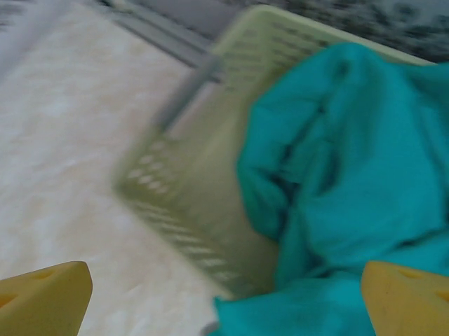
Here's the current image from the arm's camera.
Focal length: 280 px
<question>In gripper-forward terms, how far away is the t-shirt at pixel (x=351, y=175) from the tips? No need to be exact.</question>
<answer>0.08 m</answer>
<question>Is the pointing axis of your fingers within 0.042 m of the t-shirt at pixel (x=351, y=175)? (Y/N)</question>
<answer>N</answer>
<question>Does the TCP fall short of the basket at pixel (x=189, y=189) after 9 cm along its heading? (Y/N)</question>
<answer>Y</answer>
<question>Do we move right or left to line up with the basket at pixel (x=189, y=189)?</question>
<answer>Left</answer>
